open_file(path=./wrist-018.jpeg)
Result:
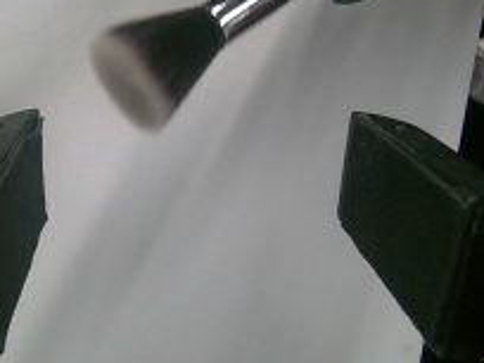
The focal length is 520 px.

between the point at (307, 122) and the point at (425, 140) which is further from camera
point at (307, 122)
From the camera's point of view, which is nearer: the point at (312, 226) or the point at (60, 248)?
point at (60, 248)
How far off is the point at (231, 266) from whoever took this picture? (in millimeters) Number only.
217
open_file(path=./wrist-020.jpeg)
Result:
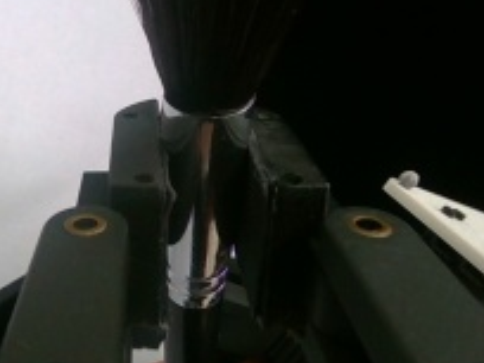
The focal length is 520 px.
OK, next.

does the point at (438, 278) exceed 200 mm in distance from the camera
no
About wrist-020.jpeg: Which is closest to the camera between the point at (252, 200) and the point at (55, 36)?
point at (252, 200)
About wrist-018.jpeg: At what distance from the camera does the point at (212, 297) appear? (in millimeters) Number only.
209
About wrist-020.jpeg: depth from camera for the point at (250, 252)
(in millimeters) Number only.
92
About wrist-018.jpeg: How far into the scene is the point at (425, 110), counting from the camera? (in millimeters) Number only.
293
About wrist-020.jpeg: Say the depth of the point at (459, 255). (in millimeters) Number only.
197
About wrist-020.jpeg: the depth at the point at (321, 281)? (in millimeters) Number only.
82
